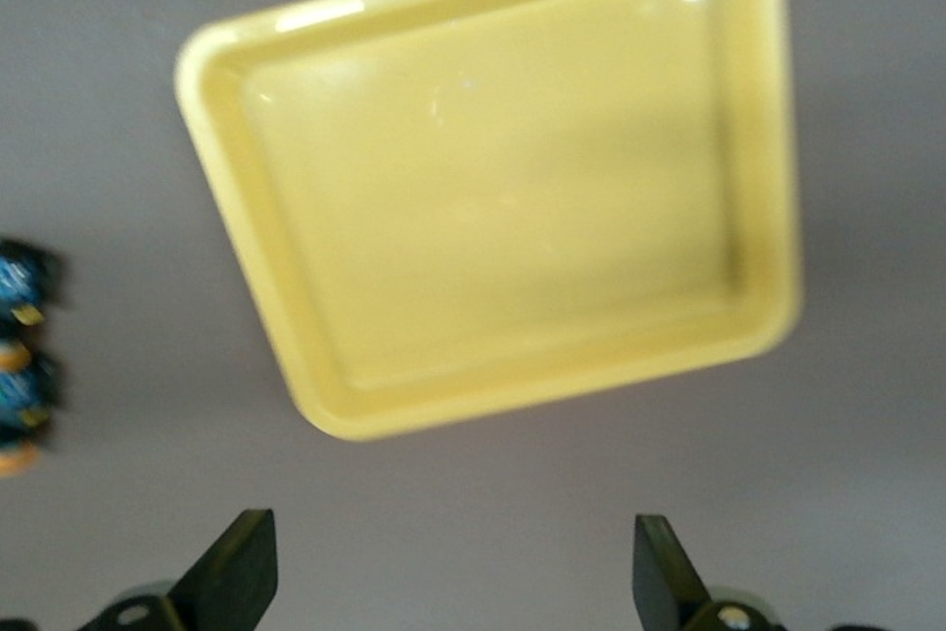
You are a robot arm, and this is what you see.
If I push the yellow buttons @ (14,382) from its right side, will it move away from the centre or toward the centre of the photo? away from the centre
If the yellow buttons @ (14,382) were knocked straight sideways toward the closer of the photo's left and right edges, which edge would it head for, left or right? left
